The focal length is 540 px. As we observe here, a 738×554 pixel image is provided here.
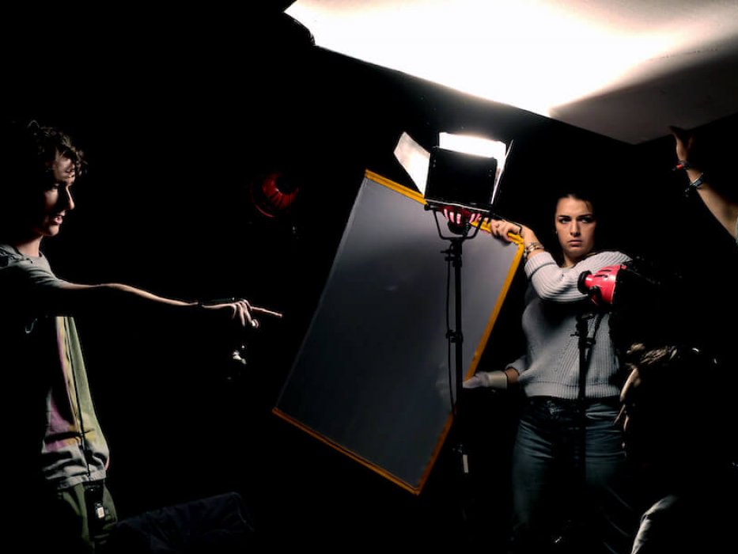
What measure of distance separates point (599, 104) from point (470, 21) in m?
0.78

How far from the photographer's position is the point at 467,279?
2.69 m

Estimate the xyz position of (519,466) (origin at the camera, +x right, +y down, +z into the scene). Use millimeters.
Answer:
(664, 834, 2346)

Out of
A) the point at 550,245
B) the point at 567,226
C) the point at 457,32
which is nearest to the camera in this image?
the point at 457,32

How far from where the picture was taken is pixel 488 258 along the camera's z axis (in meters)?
2.69

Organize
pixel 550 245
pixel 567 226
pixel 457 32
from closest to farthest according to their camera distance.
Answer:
pixel 457 32 < pixel 567 226 < pixel 550 245

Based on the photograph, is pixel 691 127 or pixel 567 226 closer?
pixel 691 127

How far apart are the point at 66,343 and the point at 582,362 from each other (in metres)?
1.84

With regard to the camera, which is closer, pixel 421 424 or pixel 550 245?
pixel 421 424

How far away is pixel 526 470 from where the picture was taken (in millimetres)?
2303

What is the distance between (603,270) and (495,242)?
679mm

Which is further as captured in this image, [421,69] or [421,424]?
[421,424]

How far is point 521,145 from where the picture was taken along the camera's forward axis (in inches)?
127

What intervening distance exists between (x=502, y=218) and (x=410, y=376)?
0.92 m

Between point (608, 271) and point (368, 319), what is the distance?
116cm

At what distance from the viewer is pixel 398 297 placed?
8.94ft

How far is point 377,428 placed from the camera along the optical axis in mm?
2694

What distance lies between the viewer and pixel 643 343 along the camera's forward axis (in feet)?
5.88

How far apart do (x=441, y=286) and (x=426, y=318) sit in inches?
7.1

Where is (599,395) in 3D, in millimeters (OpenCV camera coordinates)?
(959, 493, 2189)

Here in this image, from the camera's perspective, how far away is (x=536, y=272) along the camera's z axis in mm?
2457

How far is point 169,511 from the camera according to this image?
2.32 meters

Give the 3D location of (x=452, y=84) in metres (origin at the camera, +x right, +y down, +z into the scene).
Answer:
(0.32, -0.75, 2.09)
